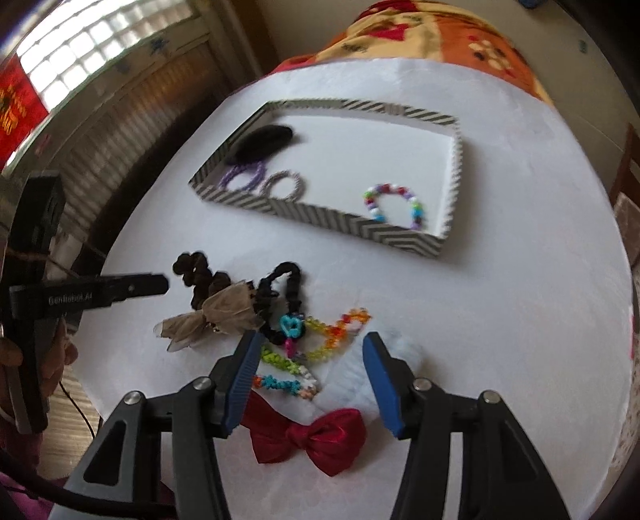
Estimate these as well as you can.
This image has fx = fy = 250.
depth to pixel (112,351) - 0.257 m
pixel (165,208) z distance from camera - 0.350 m
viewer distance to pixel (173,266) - 0.229 m
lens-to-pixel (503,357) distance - 0.155 m
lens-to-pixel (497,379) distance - 0.150 m
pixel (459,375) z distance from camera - 0.162 m
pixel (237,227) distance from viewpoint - 0.284 m
